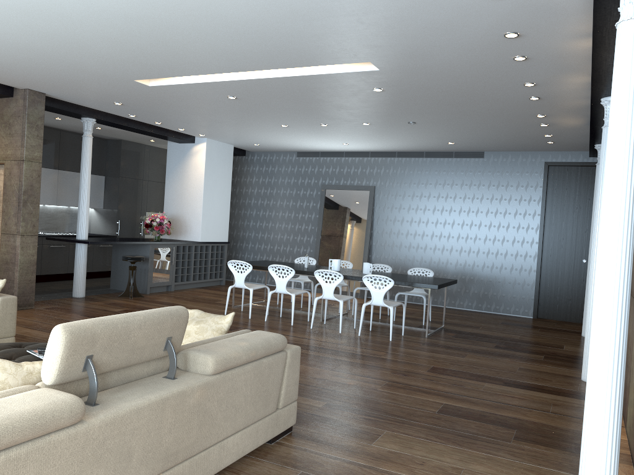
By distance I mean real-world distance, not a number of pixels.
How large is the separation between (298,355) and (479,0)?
2.69 m

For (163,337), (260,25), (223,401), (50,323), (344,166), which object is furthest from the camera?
(344,166)

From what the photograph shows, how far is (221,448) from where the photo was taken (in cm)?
297

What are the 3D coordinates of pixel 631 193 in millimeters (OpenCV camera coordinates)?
(1650, -232, 2883)

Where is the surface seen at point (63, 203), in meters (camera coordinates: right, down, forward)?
(-5.13, -0.70, 11.12)

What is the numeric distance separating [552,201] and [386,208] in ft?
10.2

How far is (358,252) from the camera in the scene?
1121 centimetres

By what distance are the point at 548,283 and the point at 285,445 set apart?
303 inches

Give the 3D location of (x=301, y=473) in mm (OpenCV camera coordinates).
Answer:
(-90, 1345, 3126)

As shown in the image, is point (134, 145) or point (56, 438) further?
point (134, 145)

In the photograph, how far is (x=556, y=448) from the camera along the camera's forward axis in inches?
148

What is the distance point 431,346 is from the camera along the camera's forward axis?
6.83 metres

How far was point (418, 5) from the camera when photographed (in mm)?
3833

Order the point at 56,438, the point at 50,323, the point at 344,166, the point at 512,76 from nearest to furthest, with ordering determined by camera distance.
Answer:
the point at 56,438
the point at 512,76
the point at 50,323
the point at 344,166

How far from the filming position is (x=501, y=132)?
8.26 metres

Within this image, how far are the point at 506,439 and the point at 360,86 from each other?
3.94 meters

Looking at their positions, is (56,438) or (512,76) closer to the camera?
(56,438)

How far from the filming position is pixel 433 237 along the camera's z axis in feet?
35.0

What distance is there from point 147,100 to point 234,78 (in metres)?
2.01

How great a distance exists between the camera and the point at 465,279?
10.4m

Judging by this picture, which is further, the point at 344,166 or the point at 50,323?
the point at 344,166

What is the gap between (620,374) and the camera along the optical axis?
9.51 ft

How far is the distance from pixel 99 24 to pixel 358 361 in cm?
404
